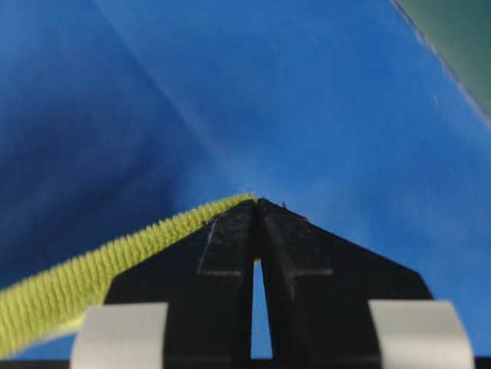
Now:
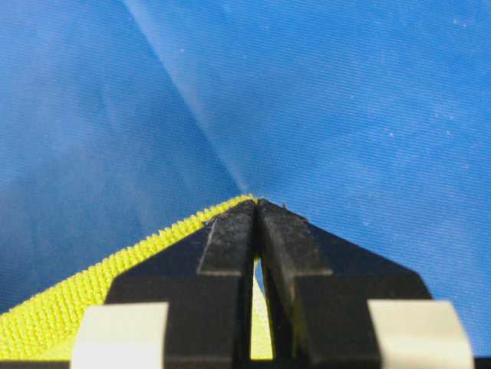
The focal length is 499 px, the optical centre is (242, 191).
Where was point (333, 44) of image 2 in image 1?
out of view
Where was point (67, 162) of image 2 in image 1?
[33, 89]
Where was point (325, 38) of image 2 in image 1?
out of view
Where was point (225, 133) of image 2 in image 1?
[154, 59]
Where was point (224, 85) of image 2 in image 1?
[150, 24]
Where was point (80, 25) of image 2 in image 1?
out of view
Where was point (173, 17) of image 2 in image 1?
out of view
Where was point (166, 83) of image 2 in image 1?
[105, 25]
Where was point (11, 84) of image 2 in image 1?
out of view
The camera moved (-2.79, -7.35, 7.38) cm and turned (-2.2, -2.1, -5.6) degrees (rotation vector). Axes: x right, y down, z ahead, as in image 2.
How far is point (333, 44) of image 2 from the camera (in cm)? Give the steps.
Match in image 1: out of view, so can't triangulate
Depth by eye ≈ 25.7 cm
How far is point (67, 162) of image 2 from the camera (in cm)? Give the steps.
Match in image 1: (33, 89)
Lens distortion: small
With the camera's turn undone = (33, 89) rotated by (2.2, 2.1, 5.6) degrees = (64, 51)
Shift in y = 51 - 162 = -111 px
Pixels from centre = 51 - 191 = -140 px
Depth = (focal length * move down - pixels from centre * move ahead) / shift = (499 * (-7.35) - (-140) * 7.38) / (-111) = (-3667.65 - (-1033.2)) / (-111) = -2634.45 / (-111) = 23.7 cm
